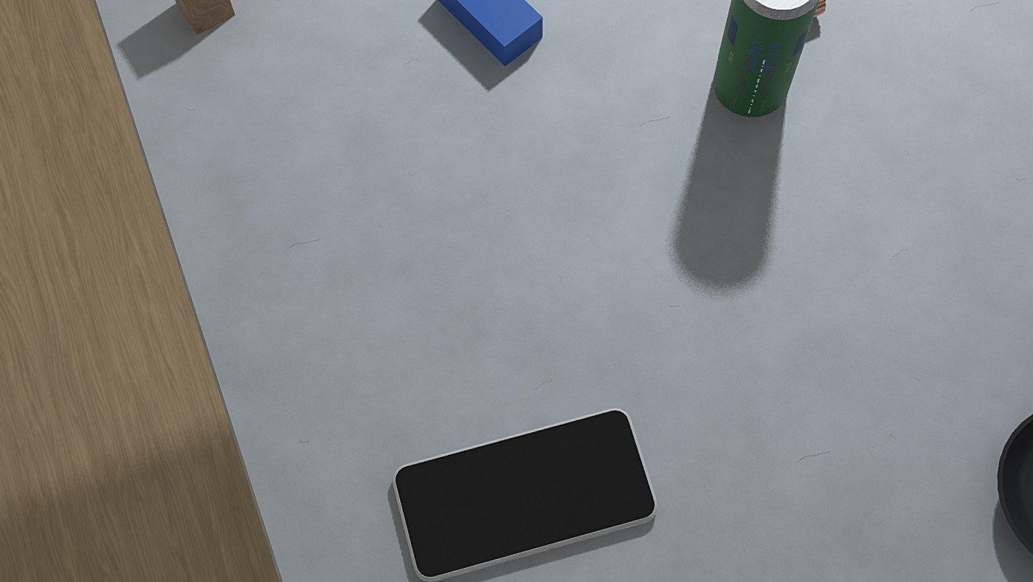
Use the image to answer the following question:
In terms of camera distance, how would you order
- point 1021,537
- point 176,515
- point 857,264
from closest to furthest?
point 1021,537 → point 857,264 → point 176,515

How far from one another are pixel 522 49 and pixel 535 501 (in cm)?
32.5

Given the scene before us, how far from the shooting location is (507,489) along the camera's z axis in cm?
89.9

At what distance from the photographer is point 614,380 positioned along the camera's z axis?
93.3 cm

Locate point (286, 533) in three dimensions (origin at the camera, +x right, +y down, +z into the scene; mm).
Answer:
(-143, 151, 898)

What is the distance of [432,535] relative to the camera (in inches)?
34.99

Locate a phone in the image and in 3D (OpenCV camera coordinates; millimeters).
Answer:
(523,494), at (4, 127, 898)

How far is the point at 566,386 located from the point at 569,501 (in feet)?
0.256

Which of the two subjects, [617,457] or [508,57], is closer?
[617,457]

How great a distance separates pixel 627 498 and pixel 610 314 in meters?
0.126

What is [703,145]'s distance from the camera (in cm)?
99.5

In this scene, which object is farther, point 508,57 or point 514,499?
point 508,57

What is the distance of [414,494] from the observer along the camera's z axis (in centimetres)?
89.8

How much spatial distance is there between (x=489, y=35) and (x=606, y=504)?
337 millimetres

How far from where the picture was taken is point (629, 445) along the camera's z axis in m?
0.909

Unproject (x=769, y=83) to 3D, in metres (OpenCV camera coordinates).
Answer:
(0.168, -0.137, 0.955)

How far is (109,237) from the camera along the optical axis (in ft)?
5.960

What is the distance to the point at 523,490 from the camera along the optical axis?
89.9 centimetres
